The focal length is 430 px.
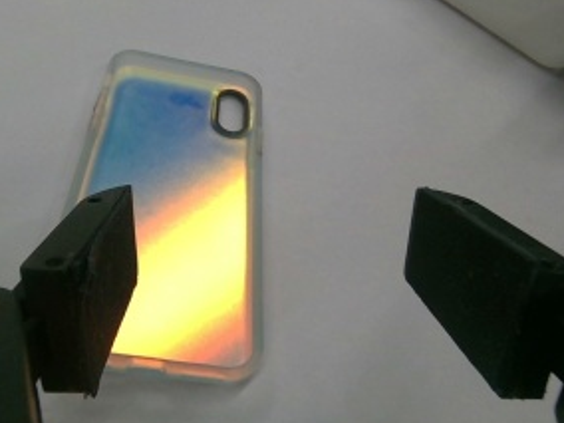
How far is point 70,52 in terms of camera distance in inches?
7.95

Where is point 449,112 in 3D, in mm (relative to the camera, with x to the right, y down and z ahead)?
(101, -61, 278)

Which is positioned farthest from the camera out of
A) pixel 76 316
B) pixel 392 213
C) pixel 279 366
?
pixel 392 213

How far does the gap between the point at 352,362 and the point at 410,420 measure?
27 mm

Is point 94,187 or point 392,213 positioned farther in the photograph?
point 392,213

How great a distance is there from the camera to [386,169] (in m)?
0.229

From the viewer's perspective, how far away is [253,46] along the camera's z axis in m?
0.252

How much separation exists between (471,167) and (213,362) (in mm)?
184

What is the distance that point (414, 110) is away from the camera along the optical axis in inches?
10.51

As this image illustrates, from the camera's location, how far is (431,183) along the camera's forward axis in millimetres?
235

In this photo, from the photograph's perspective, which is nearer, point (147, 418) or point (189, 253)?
point (147, 418)

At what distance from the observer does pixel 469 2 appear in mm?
351

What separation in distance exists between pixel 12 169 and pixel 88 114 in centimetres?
4.3

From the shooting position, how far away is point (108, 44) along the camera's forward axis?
0.702 ft

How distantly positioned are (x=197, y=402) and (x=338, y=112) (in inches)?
6.62

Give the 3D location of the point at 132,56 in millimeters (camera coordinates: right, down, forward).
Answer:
(-77, -80, 214)

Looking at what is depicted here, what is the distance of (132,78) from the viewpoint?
0.673 feet

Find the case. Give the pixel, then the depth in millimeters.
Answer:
(179, 219), 171 millimeters
